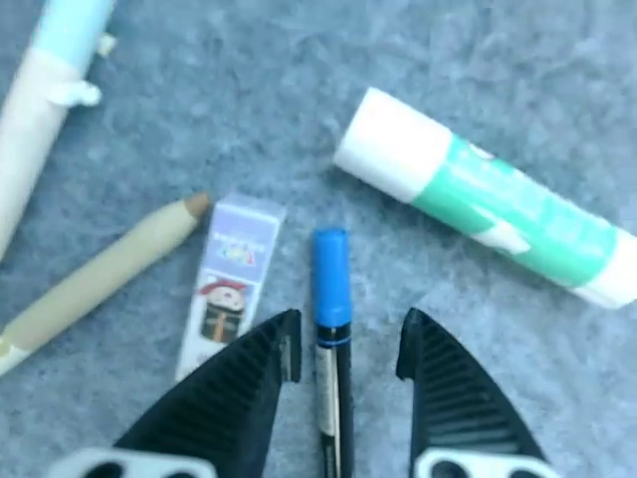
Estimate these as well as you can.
Can you tell how far the blue pen near (330, 274) is from the camera? [millimeters] Answer: Around 121 mm.
Range to pixel (74, 110)? [millimeters] Answer: Around 116 mm.
Quick one: depth of pixel (567, 418)? [millimeters] Answer: Around 136 mm.
distance from camera to pixel (139, 206)? [millimeters] Answer: Around 122 mm.
